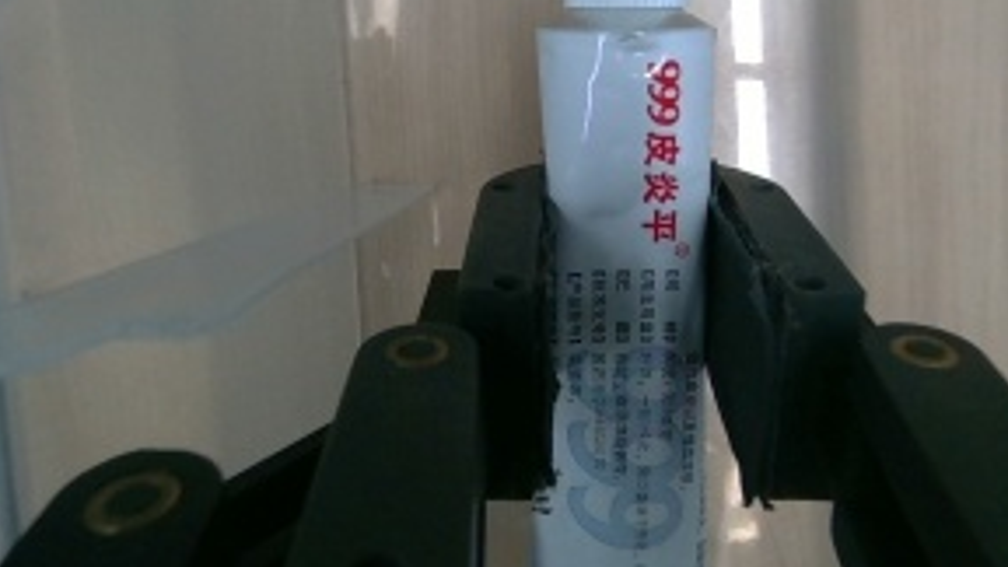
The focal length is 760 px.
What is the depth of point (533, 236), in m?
0.09
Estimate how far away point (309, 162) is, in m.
0.14
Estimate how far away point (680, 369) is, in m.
0.10
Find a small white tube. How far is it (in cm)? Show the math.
Position in the image: (628, 50)
Edges: (559, 233), (702, 235)
Span in the image = √((702 - 559)² + (235 - 233)²) = 143 px
Physical span ≈ 1.8 cm
Depth = focal length × physical span / span in the image = 760 × 1.8 / 143 = 9.6 cm
